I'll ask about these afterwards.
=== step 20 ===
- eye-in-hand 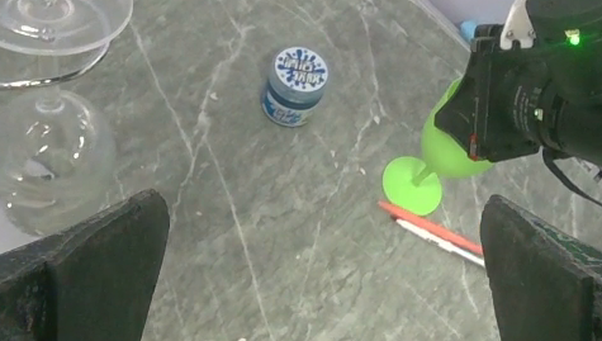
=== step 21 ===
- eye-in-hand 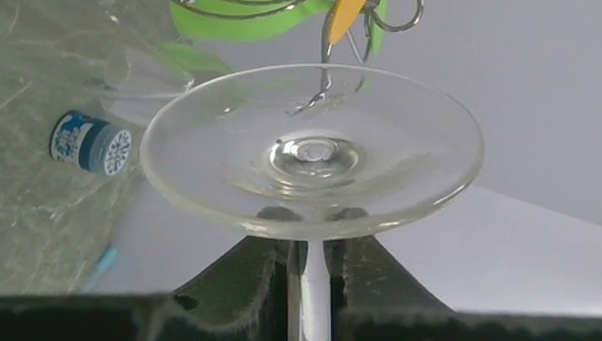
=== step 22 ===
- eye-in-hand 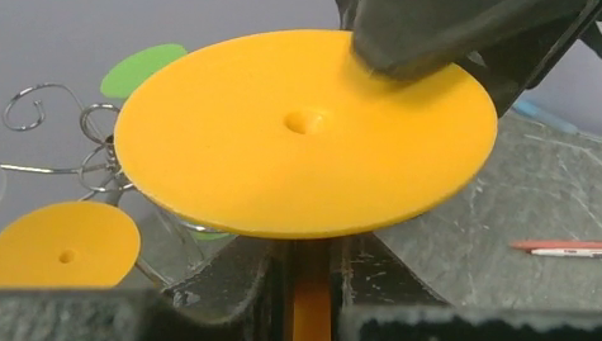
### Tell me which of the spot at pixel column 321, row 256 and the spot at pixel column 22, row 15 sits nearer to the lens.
The spot at pixel column 321, row 256

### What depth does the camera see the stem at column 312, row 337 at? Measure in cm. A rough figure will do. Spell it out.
Ten centimetres

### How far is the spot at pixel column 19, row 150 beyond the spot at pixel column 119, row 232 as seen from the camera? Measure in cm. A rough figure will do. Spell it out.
Thirty-four centimetres

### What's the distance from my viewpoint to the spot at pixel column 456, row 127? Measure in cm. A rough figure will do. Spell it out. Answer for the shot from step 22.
Ten centimetres

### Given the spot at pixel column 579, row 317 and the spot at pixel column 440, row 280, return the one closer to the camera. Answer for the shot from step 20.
The spot at pixel column 579, row 317

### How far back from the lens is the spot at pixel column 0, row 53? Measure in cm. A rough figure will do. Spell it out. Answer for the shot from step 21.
Fifty-three centimetres

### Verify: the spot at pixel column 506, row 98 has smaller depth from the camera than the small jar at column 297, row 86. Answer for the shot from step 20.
Yes

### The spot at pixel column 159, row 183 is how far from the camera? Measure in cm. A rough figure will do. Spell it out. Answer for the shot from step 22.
Nine centimetres

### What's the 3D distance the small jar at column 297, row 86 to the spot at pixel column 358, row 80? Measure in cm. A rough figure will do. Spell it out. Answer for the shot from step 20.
Fourteen centimetres

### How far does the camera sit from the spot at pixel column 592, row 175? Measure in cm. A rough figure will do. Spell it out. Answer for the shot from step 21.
Ninety centimetres

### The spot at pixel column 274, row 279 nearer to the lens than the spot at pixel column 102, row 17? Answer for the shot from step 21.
Yes

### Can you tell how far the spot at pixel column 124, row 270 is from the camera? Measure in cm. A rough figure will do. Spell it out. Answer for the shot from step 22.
Twenty-nine centimetres

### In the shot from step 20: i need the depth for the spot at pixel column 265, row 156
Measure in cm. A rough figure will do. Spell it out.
Sixty centimetres

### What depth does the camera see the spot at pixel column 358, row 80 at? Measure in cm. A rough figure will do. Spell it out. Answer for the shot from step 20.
Sixty-eight centimetres

